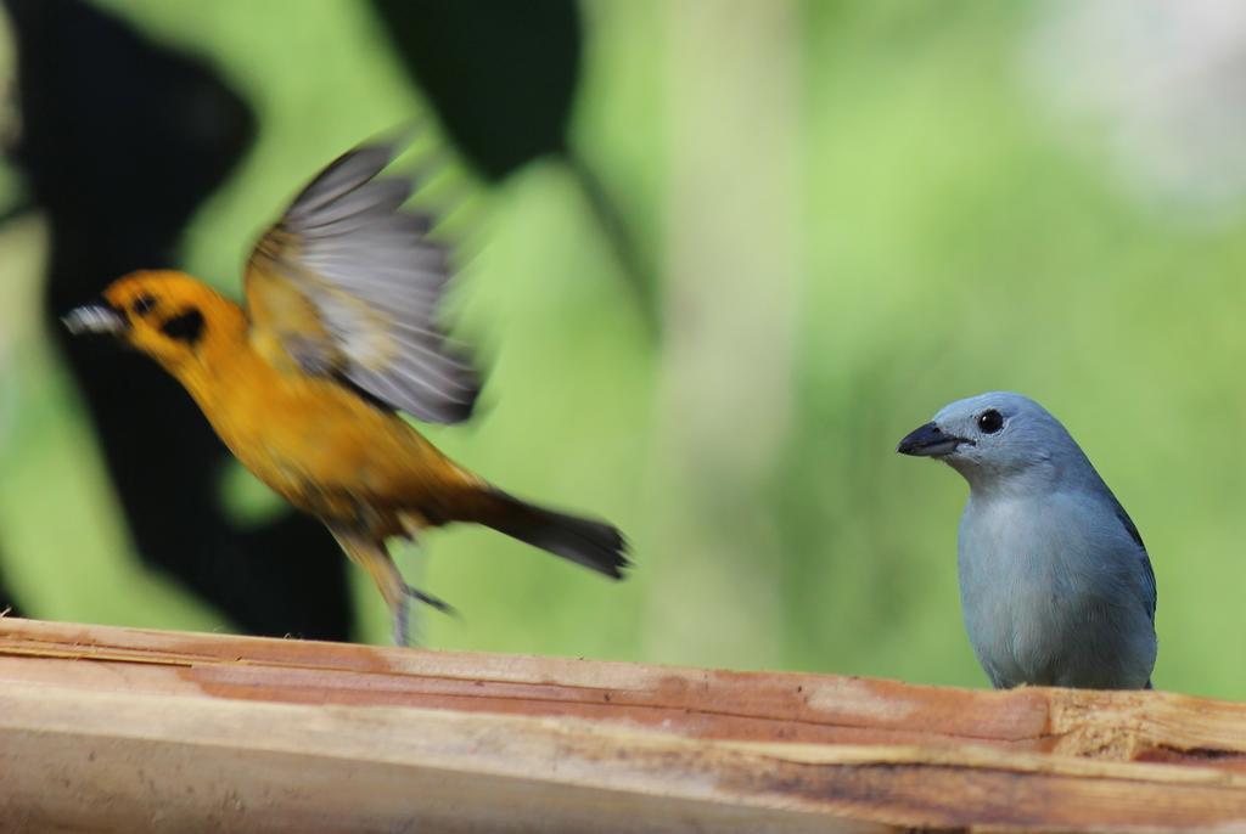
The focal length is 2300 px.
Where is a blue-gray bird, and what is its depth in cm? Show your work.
Pixel: (1043, 552)
Opposite edges: (971, 398), (1105, 688)
Apparent size = √((1105 - 971)² + (688 - 398)²) = 319 px
Actual size ≈ 7.4 cm
Depth = focal length × actual size / apparent size = 2300 × 7.4 / 319 = 53.4 cm
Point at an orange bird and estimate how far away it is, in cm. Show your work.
Pixel: (340, 373)
Opposite edges: (245, 274), (618, 578)
Apparent size = √((618 - 245)² + (578 - 274)²) = 481 px
Actual size ≈ 11.1 cm
Depth = focal length × actual size / apparent size = 2300 × 11.1 / 481 = 53.1 cm
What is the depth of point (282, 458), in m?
0.522
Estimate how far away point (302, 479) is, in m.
0.524
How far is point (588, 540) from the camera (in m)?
0.530
